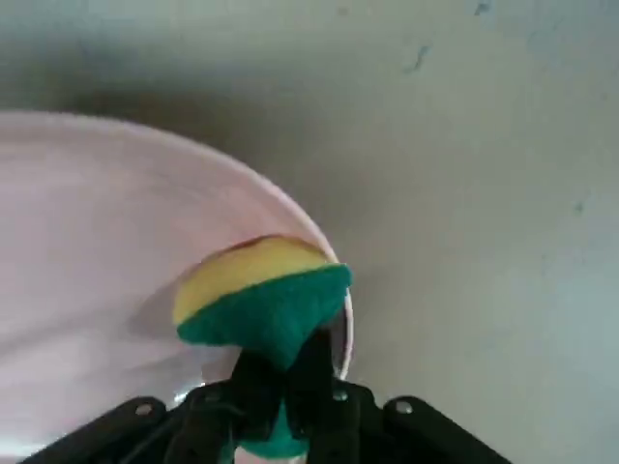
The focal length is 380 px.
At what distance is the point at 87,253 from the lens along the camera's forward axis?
0.435 feet

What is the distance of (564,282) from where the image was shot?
0.24m

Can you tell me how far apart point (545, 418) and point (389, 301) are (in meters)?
0.23

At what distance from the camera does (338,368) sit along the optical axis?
0.16 m

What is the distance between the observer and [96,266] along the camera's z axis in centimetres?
13.5

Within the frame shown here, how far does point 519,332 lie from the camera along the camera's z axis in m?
0.25

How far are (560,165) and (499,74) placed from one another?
2.77 inches

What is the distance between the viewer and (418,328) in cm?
21.2

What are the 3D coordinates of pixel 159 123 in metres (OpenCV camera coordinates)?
(-0.052, -0.038, 0.127)

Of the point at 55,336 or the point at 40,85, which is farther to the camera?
the point at 55,336

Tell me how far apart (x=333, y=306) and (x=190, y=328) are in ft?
0.18

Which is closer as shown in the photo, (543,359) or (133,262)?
(133,262)

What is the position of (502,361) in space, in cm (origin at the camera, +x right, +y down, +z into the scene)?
(13.0, 8.6, 25.5)

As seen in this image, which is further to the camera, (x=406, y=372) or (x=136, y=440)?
(x=406, y=372)

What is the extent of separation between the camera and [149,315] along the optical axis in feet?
0.49

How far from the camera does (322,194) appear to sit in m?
0.16

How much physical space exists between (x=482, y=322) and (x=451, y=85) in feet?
0.47

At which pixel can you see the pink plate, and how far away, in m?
[96, 242], 0.132 m

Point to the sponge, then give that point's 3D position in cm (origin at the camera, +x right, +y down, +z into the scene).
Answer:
(260, 301), at (-1.8, 2.3, 13.4)
